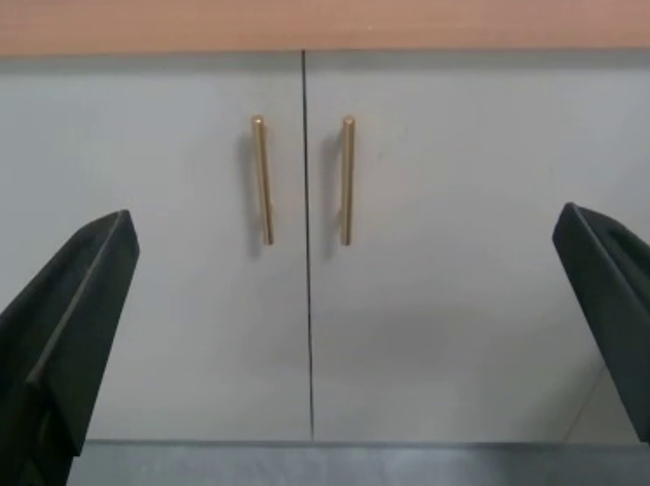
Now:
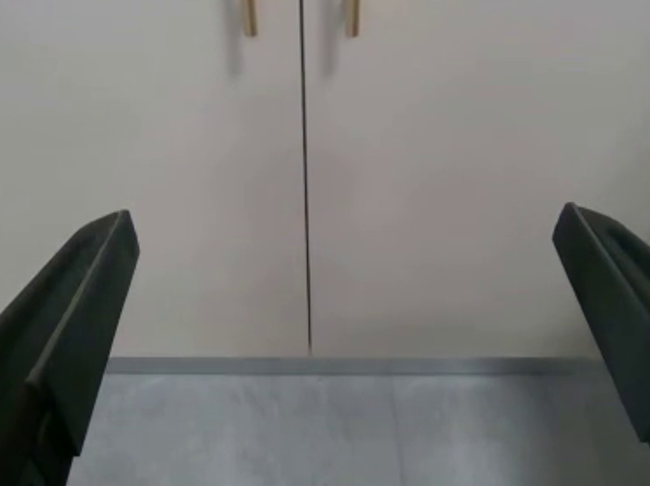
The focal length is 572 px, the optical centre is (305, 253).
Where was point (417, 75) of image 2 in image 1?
[397, 260]
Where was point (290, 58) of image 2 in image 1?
[297, 249]
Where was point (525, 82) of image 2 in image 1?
[481, 264]
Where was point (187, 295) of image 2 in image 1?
[210, 398]
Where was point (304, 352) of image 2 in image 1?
[307, 436]
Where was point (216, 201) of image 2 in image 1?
[237, 337]
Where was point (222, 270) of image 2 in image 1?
[240, 381]
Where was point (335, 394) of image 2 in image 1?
[333, 464]
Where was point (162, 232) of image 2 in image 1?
[192, 356]
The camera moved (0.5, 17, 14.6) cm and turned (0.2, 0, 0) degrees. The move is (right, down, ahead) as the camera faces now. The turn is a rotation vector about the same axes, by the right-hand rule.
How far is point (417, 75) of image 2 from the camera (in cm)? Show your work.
Same point in image 1: (397, 260)
Lens distortion: small
Corrected for the turn = (397, 260) rotated by (-0.2, 0, 0) degrees = (397, 262)
Parallax in y = 262 − 75 = 187 px
Pixels from centre = 262 − 253 = 9 px
Depth = (focal length × move down − pixels from centre × move ahead) ÷ parallax = (572 × 17 − 9 × 14.6) ÷ 187 = (9724 − 131.4) ÷ 187 = 9592.6 ÷ 187 = 51.3 cm
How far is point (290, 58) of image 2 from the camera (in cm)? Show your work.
Same point in image 1: (297, 249)
Lens distortion: small
Corrected for the turn = (297, 249) rotated by (-0.2, 0, 0) degrees = (297, 251)
Parallax in y = 251 − 58 = 193 px
Pixels from centre = 251 − 253 = -2 px
Depth = (focal length × move down − pixels from centre × move ahead) ÷ parallax = (572 × 17 − (-2) × 14.6) ÷ 193 = (9724 − (-29.2)) ÷ 193 = 9753.2 ÷ 193 = 50.5 cm
